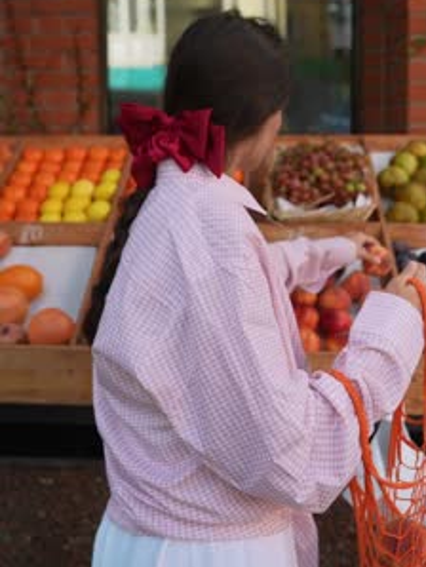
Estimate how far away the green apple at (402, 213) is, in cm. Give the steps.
Endpoints: (387, 213), (419, 213)
True size ≈ 12.4 cm
Size in the image = 419 - 387 = 32 px
Focal length ≈ 900 px
Distance = focal length × true size / size in the image = 900 × 12.4 / 32 = 348.8 cm
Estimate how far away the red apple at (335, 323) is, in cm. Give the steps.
Endpoints: (319, 322), (352, 322)
True size ≈ 10.2 cm
Size in the image = 352 - 319 = 33 px
Distance = focal length × true size / size in the image = 900 × 10.2 / 33 = 278.2 cm
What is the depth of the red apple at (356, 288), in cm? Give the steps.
Endpoints: (356, 271), (356, 302)
True size ≈ 10.5 cm
Size in the image = 302 - 271 = 31 px
Distance = focal length × true size / size in the image = 900 × 10.5 / 31 = 304.8 cm
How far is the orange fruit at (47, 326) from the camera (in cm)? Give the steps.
Endpoints: (26, 326), (74, 326)
True size ≈ 14.8 cm
Size in the image = 74 - 26 = 48 px
Distance = focal length × true size / size in the image = 900 × 14.8 / 48 = 277.5 cm
